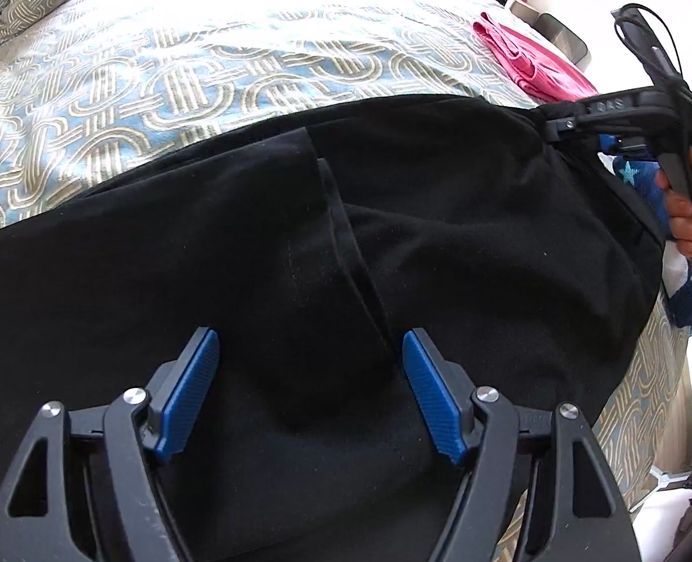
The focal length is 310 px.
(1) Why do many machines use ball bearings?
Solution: Ball bearings reduce friction between moving parts so that they turn smoothly and wear more slowly.
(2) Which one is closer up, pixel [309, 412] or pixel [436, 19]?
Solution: Pixel [309, 412]
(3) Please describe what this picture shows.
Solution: A large black cloth lies partly folded on a blue and beige patterned cover, with blue-padded gripper jaws in the foreground, a second gripper held by a hand at the upper right, and pink fabric near the top.
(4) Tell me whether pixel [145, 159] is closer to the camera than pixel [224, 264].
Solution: Nope
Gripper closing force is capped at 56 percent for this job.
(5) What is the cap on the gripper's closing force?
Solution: 56 percent
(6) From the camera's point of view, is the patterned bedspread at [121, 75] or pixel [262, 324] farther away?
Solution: The patterned bedspread at [121, 75]
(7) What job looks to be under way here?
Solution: Someone seems to be folding or straightening a piece of black cloth with hand-held grippers.
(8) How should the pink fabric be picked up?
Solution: Pinch it gently by a loose fold and lift slowly so that it doesn't drag other things along.
